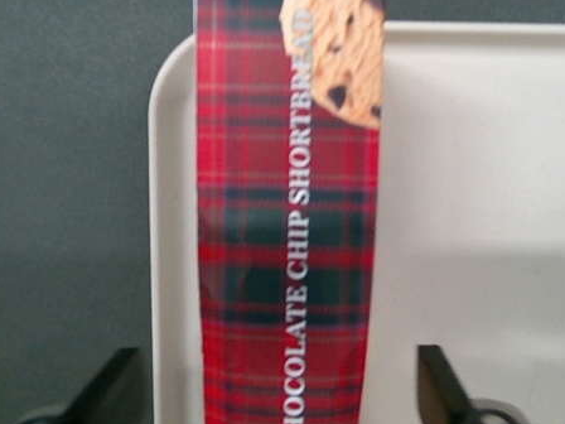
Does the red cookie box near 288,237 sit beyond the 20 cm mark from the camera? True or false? False
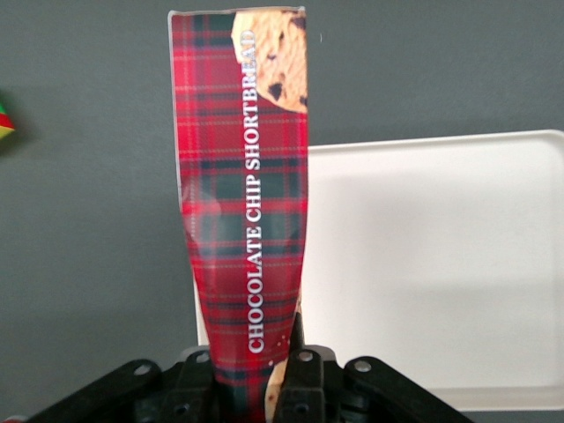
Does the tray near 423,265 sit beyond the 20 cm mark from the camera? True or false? True
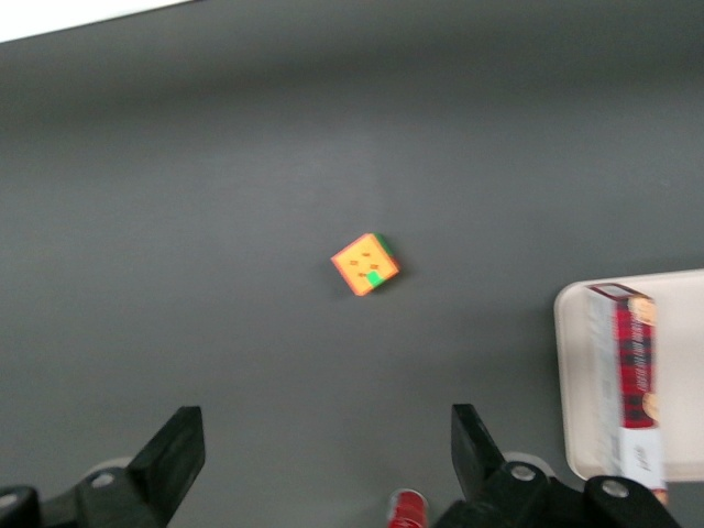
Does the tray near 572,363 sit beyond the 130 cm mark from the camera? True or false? False
